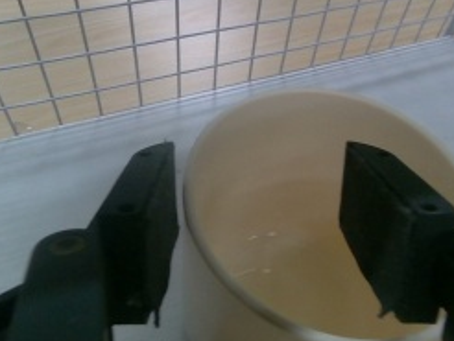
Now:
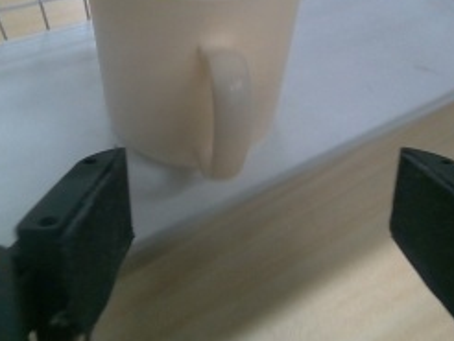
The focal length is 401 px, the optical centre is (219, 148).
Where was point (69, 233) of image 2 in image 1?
on the gripper
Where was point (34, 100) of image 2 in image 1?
[80, 203]
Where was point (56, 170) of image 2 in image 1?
hidden
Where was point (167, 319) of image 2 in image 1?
out of view
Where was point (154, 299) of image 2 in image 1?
out of view
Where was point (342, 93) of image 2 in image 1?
hidden
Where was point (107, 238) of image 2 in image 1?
on the gripper
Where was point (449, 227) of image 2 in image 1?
on the gripper
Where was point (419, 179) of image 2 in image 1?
on the gripper
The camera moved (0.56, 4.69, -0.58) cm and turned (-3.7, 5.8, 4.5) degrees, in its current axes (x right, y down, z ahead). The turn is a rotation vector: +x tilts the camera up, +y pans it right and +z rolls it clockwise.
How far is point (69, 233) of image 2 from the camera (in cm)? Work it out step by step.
Same point in image 1: it moves with the camera, so can't triangulate
Estimated depth ≈ 6.8 cm
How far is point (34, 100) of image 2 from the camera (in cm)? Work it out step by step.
Same point in image 1: (80, 203)
Lens distortion: small
With the camera's turn undone = (80, 203) rotated by (3.7, -5.8, -4.5) degrees = (38, 191)
Shift in y = 191 − 100 = 91 px
Pixels from centre = 191 − 148 = 43 px
Depth = (focal length × move down − pixels from centre × move ahead) / shift = (401 × 4.69 − 43 × (-0.58)) / 91 = (1880.69 − (-24.94)) / 91 = 1905.63 / 91 = 20.9 cm
